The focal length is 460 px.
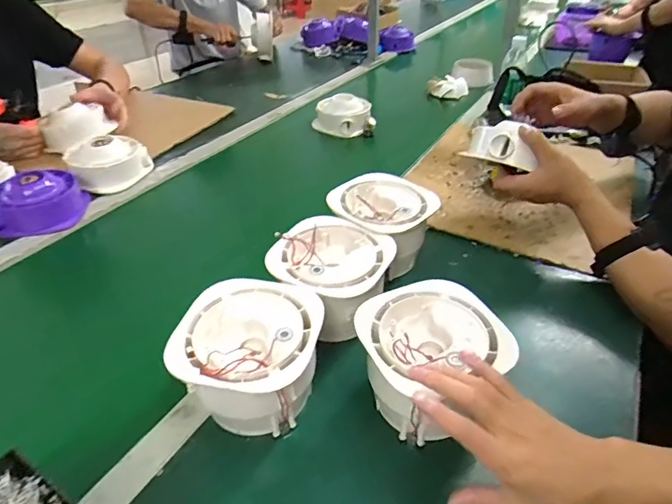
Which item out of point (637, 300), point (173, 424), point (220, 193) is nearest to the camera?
point (173, 424)

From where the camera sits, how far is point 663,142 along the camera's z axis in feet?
3.329

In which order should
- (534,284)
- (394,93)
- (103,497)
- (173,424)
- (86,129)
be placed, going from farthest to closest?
1. (394,93)
2. (86,129)
3. (534,284)
4. (173,424)
5. (103,497)

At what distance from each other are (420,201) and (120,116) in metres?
0.747

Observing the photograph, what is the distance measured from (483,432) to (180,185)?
0.946 metres

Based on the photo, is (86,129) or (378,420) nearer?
(378,420)

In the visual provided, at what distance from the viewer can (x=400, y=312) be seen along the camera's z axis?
0.492 m

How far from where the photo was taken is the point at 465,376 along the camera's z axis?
1.234 feet

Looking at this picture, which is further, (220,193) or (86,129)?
(220,193)

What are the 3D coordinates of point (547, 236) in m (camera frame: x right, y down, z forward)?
(0.347, -0.026, 0.738)

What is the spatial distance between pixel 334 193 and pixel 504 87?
772 millimetres

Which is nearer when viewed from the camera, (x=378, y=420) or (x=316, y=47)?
(x=378, y=420)

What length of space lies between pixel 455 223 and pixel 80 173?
2.213 feet

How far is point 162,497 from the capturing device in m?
0.430

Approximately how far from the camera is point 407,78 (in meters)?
1.870

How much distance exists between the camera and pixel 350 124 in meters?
1.095

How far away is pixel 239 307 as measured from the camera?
49.4 cm

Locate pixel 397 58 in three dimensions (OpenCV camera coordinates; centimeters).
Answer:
(25.0, -78.9, 183.4)

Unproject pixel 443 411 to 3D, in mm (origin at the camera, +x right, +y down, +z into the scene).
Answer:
(83, 124, 357)

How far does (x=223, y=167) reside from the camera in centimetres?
115.7

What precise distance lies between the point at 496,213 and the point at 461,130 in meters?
0.374

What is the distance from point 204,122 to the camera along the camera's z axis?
43.16 inches

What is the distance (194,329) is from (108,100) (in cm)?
76.9
